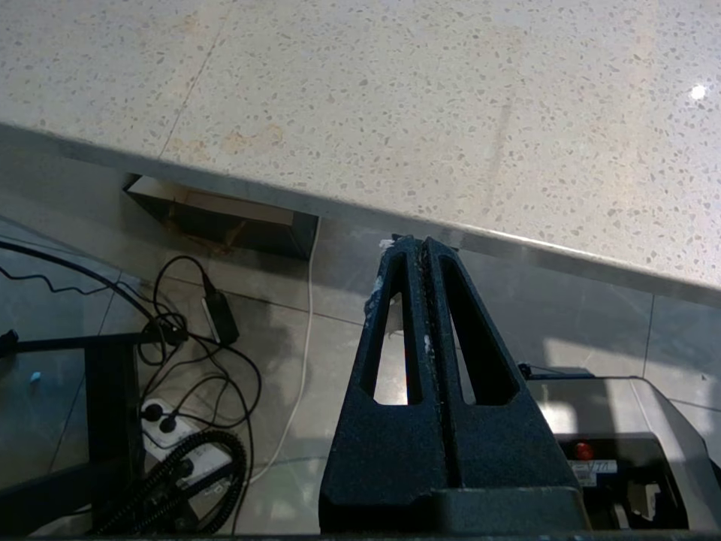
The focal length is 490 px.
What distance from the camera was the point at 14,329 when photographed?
115.5 centimetres

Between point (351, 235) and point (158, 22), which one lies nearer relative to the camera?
point (158, 22)

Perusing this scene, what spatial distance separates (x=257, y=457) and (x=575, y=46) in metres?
0.983

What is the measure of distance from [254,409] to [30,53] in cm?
87.2

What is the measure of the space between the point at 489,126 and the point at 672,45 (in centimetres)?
12.6

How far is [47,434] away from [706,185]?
131.1 cm

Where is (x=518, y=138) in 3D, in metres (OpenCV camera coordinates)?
(0.090, -0.075, 0.271)

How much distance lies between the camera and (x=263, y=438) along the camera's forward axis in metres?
1.037

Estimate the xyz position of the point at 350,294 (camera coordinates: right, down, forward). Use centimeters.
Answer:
(-2.1, 5.6, 108.7)

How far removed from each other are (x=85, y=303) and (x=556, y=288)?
3.572 feet

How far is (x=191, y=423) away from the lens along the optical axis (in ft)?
3.401

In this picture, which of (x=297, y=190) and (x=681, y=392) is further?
(x=681, y=392)

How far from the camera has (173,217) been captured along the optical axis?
1.034 m

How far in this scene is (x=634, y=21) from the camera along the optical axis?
0.285 metres

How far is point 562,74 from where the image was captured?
0.279 metres

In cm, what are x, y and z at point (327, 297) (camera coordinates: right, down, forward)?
(-7.1, 6.3, 108.8)

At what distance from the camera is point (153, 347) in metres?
1.066

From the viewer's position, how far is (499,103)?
276 millimetres

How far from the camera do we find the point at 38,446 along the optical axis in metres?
1.105

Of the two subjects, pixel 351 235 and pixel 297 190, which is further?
pixel 351 235

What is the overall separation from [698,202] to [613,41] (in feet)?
0.354
